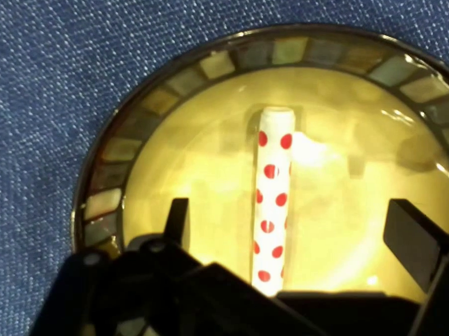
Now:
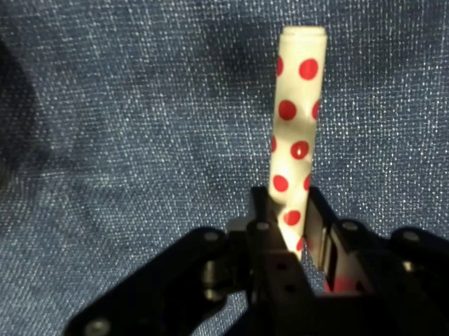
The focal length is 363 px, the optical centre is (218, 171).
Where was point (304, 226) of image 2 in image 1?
moved
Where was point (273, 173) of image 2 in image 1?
moved
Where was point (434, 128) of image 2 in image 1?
out of view
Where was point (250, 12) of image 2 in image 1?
out of view
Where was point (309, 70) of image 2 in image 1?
moved
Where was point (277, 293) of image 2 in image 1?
on the gripper
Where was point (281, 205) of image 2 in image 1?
moved
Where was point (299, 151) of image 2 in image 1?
moved
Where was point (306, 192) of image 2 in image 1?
moved
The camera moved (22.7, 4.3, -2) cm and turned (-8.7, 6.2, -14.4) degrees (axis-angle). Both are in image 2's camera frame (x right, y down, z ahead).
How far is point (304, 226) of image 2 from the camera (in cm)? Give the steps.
Same point in image 1: it moved, so can't triangulate
Depth: about 16.6 cm
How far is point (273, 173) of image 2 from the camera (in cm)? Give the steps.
Same point in image 1: it moved, so can't triangulate
Depth: about 15.5 cm
